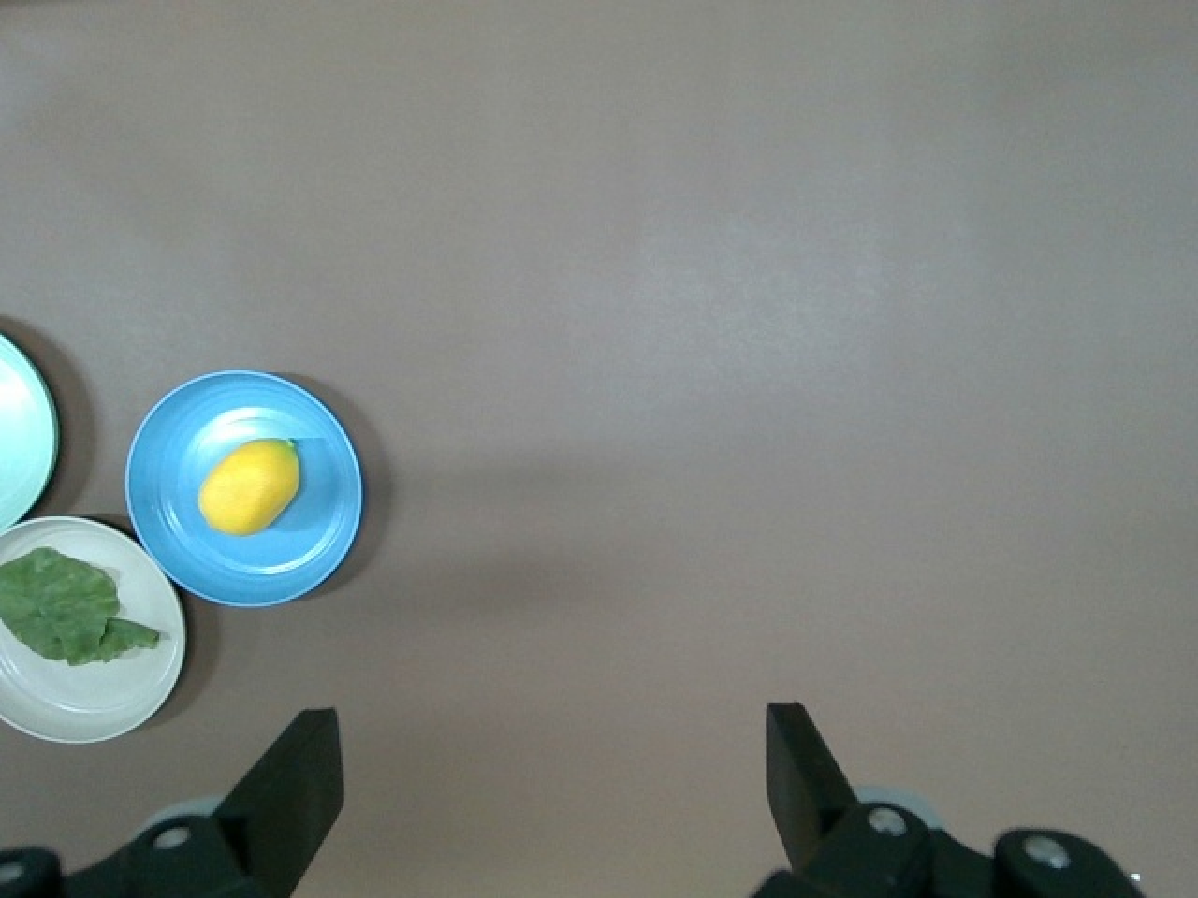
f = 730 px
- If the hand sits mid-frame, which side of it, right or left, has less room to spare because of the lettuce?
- Left
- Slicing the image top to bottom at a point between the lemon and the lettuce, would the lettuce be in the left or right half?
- Left
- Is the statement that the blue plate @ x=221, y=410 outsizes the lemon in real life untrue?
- No
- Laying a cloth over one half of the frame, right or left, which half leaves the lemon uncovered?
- Right
